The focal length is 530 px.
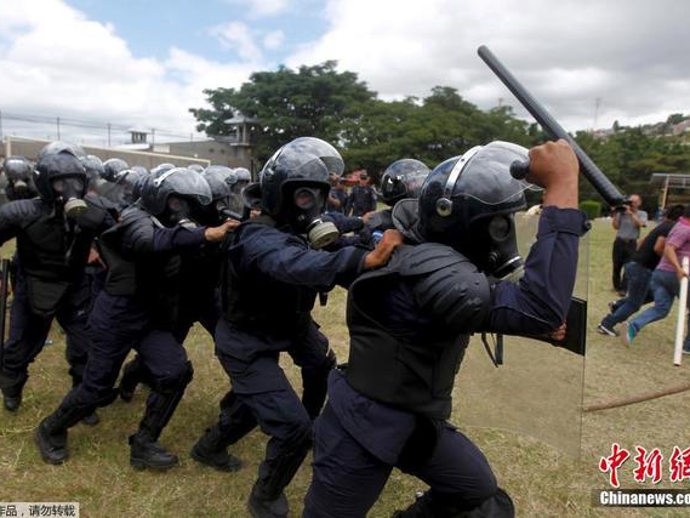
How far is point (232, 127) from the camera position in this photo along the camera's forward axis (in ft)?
148

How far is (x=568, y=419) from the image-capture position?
302cm

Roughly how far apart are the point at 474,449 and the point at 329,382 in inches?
27.8

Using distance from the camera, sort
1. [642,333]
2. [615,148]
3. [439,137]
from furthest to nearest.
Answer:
[615,148], [439,137], [642,333]

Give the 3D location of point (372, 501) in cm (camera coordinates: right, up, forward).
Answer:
(11, -95, 206)

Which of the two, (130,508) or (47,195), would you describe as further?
(47,195)

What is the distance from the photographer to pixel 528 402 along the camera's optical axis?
337 cm

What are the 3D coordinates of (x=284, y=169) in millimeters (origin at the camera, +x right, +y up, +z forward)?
(-311, 462, 2734)

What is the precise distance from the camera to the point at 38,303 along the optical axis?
4.14 metres

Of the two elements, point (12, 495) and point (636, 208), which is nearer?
point (12, 495)

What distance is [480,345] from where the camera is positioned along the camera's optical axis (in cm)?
360

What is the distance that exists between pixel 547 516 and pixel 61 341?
5422mm

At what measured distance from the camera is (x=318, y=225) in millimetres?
2434

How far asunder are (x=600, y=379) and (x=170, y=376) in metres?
4.57

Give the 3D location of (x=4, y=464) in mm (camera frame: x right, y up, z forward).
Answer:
(-2322, -1397, 3653)

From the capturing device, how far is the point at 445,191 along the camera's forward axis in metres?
1.85

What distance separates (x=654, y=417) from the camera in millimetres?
4729

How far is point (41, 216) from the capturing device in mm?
4143

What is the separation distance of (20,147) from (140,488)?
67.6ft

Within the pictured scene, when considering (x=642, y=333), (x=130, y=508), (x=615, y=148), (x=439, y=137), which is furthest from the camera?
(x=615, y=148)

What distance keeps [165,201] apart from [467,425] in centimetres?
295

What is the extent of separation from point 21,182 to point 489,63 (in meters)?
6.67

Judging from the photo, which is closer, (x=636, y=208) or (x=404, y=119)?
(x=636, y=208)
